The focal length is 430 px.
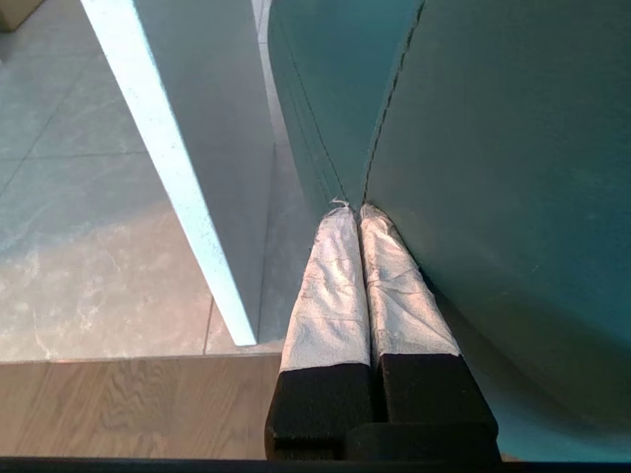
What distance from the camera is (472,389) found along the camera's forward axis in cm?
7.8

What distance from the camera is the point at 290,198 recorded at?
42.36 inches

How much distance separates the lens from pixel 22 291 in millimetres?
931

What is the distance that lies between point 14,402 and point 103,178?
1.962 feet

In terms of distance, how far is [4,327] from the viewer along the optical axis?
2.873 feet

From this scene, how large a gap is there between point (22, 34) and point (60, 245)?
1.24 metres

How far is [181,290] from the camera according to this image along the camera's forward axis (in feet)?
3.01

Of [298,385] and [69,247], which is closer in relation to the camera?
[298,385]

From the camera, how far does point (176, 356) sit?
0.82m

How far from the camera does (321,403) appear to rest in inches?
3.04

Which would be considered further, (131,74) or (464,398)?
(131,74)

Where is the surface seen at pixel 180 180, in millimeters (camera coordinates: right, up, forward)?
(-156, 64, 499)

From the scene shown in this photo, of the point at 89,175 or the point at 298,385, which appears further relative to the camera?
the point at 89,175

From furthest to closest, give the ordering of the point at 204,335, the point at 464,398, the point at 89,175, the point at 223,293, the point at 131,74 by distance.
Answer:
the point at 89,175 > the point at 204,335 > the point at 223,293 > the point at 131,74 > the point at 464,398

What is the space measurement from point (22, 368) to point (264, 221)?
555 millimetres

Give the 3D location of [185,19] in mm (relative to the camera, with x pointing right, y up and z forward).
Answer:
(-144, 242, 480)

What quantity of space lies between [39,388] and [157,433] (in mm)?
254

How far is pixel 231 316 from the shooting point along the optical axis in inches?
29.04

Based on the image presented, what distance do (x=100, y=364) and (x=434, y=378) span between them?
2.893 feet

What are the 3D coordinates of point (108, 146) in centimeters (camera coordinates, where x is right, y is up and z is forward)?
(-60.0, 26.2, 125.0)

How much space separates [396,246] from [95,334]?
2.938 feet

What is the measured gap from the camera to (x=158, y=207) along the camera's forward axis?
3.548 feet

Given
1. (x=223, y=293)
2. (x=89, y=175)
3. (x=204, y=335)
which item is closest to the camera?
(x=223, y=293)
